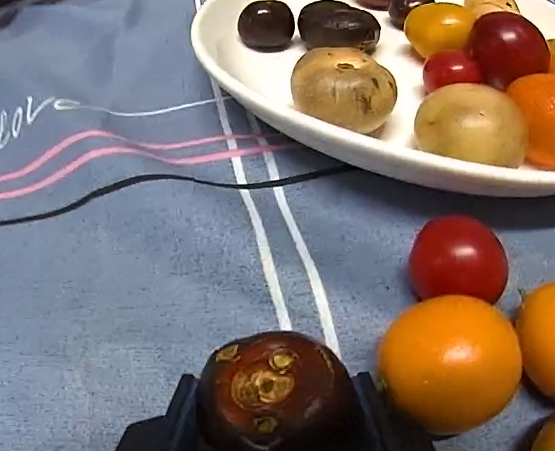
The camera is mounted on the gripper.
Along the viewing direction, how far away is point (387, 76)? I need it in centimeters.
16.7 cm, roughly.
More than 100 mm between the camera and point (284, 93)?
Yes
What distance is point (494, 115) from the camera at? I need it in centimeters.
Point (494, 115) sits about 14.1 cm away.
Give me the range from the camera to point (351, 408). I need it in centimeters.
Somewhere near 10.5 cm.
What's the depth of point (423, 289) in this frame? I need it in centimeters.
I'd say 12.8 cm.
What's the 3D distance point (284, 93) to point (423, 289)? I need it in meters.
approx 0.125 m
